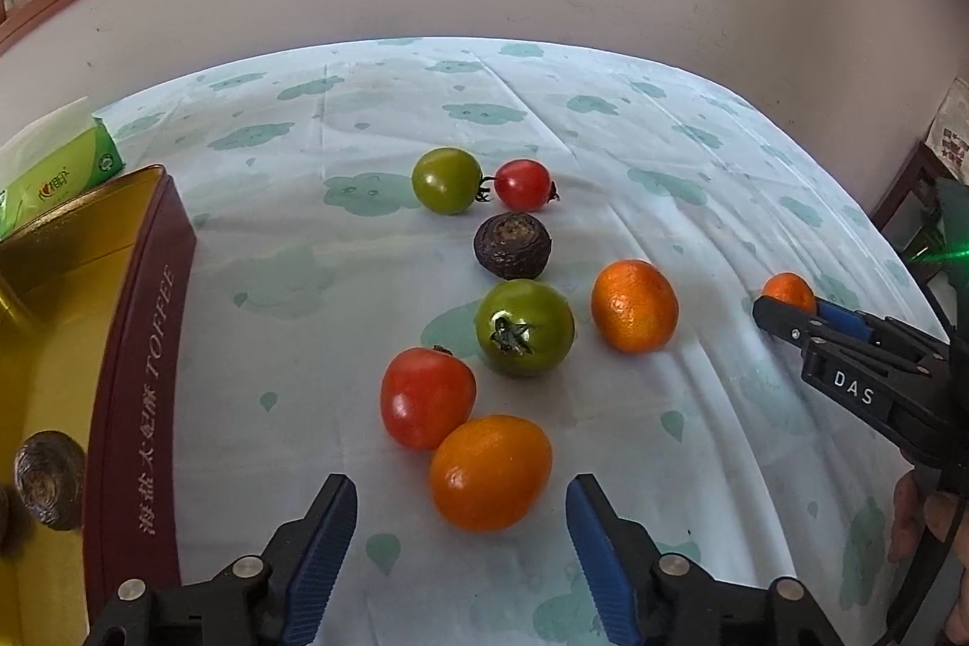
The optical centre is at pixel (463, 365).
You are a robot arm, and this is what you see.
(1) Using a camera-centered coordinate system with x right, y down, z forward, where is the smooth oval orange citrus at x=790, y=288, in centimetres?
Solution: (18.3, -4.7, 18.3)
